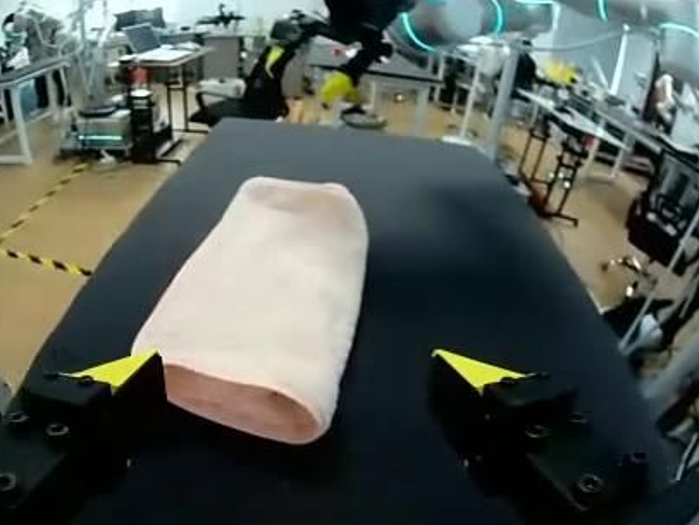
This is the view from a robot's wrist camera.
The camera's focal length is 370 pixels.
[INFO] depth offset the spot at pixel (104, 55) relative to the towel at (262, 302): 159.2 centimeters
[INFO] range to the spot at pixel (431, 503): 24.0 centimeters
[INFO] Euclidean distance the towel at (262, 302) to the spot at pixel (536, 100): 256.4 centimeters
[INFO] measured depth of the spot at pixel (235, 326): 31.5 centimeters
